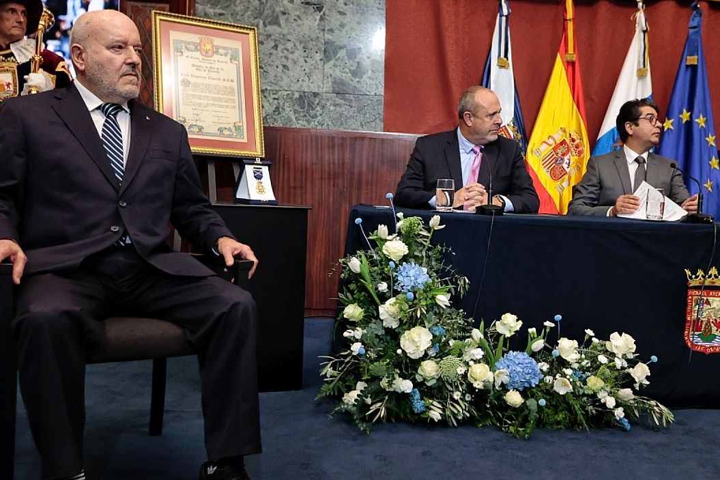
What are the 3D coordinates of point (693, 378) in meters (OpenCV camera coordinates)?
(1.27, 0.53, 2.76)

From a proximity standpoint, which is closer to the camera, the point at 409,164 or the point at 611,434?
the point at 611,434

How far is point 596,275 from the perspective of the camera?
272 cm

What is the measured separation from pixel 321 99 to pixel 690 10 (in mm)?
2454

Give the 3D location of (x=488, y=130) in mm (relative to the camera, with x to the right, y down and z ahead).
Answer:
(594, -501, 3440)

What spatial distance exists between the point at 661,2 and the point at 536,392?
3.26 metres

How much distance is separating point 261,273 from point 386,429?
0.84 metres

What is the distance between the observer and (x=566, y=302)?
274 cm

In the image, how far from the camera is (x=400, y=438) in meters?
2.45

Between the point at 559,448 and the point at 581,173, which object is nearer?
the point at 559,448

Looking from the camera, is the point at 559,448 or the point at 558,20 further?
the point at 558,20

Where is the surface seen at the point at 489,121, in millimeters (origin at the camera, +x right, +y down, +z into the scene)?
(594, -539, 3425)

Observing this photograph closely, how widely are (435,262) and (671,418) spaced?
3.34 feet

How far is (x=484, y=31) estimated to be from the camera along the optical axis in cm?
484

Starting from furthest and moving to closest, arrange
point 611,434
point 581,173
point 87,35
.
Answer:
1. point 581,173
2. point 611,434
3. point 87,35

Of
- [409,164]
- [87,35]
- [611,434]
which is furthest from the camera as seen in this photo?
[409,164]

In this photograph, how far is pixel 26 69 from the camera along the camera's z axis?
13.4 feet

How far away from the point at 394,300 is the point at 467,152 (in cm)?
130

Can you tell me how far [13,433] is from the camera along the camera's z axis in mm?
1753

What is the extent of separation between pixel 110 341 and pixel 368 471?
0.80 metres

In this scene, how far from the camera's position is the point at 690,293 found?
271 centimetres

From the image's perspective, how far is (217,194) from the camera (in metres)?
4.76

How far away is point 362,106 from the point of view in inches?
193
